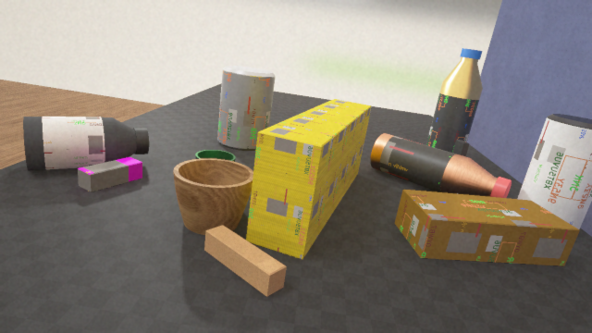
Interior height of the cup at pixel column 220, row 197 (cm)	4 cm
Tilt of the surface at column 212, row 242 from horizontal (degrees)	89 deg
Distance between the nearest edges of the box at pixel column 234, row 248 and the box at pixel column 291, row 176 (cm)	2 cm
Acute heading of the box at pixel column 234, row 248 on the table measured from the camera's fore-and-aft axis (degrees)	51 deg
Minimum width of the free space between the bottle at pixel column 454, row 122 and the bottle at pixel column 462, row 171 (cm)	11 cm
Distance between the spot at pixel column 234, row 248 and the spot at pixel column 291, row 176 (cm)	7 cm
